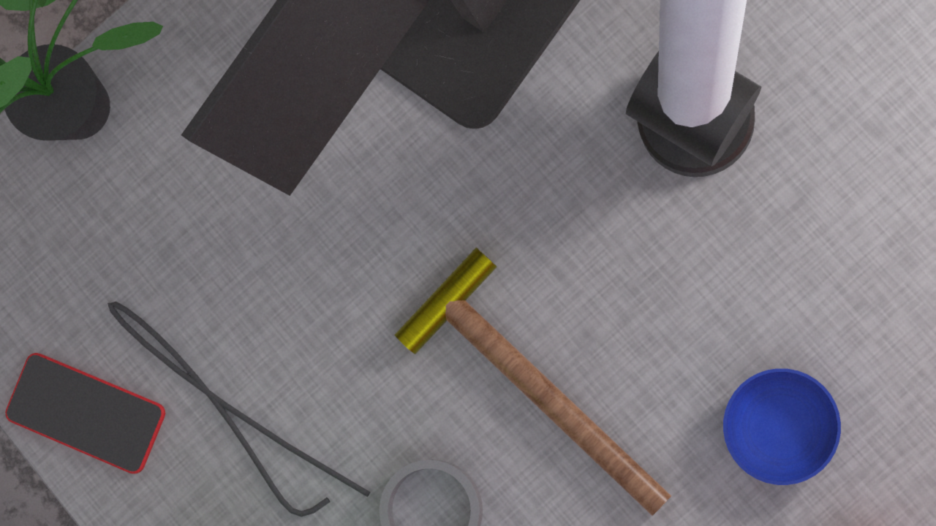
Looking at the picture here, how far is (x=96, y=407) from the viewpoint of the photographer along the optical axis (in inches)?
72.37

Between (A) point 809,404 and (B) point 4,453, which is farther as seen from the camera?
(B) point 4,453

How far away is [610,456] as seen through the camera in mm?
1750

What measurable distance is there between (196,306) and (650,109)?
479 millimetres

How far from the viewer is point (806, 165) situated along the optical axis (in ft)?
5.820

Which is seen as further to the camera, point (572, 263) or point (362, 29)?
point (572, 263)

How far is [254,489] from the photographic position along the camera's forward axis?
1.818 meters

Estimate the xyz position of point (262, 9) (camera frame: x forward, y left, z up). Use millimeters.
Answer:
(1860, 195, 240)

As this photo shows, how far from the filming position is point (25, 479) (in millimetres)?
2593

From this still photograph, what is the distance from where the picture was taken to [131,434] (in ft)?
6.007

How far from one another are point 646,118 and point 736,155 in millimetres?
121

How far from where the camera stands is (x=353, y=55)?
160.5 centimetres

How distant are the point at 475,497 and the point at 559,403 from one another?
11.4 centimetres

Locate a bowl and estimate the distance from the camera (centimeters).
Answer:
(782, 427), 175.2 centimeters

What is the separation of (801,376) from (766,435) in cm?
6.5

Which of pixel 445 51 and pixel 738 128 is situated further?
pixel 445 51

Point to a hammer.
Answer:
[523, 375]

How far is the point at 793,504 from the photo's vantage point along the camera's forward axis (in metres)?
1.748

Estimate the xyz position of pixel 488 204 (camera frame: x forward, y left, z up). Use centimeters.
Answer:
(181.2, -1.9, 5.4)
